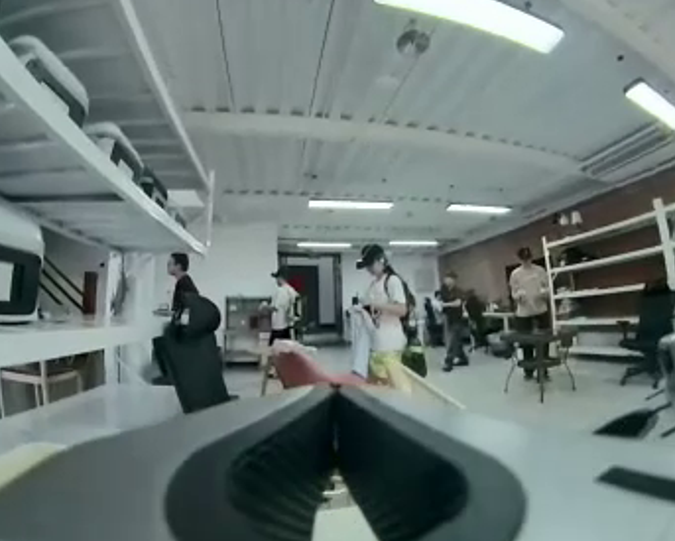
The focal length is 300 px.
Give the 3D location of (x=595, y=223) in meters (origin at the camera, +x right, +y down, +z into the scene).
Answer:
(3.970, -0.643, 3.668)

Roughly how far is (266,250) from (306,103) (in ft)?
10.571

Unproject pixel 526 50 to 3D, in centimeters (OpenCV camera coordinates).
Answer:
(146.9, -166.8, 168.3)

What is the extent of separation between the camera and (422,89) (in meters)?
2.247

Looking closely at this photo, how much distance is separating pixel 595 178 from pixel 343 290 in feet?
14.347

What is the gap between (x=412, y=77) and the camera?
82.92 inches

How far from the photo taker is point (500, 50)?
172.6 centimetres

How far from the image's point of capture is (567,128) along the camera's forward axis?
2.673 m

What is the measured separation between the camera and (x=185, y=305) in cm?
108.6

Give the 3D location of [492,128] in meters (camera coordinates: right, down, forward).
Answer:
(1.724, -1.537, 2.814)

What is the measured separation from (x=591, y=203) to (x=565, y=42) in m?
3.260

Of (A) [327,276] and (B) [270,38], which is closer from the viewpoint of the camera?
(B) [270,38]

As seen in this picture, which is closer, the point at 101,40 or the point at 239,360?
the point at 101,40

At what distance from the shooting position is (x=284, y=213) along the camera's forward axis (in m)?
4.904

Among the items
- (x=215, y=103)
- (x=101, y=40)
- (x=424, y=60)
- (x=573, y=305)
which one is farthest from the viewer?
(x=573, y=305)

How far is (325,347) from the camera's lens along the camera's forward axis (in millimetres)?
5194

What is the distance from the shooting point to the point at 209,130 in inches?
96.59

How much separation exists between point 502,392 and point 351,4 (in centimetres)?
383.7

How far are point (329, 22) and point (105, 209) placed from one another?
1.768 metres

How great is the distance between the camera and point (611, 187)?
340.8 centimetres

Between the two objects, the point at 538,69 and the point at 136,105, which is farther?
the point at 538,69

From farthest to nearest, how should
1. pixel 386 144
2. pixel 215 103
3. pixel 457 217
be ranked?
pixel 457 217, pixel 386 144, pixel 215 103

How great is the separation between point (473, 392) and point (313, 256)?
344.9cm
